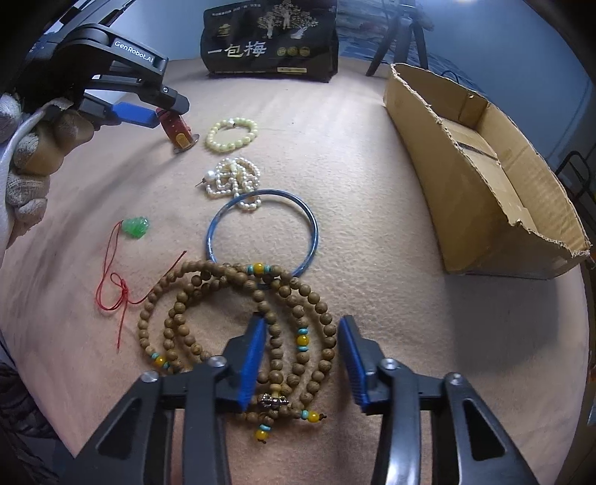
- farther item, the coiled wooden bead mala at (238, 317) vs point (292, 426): The coiled wooden bead mala at (238, 317)
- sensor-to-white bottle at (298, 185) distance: No white bottle visible
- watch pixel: Not found
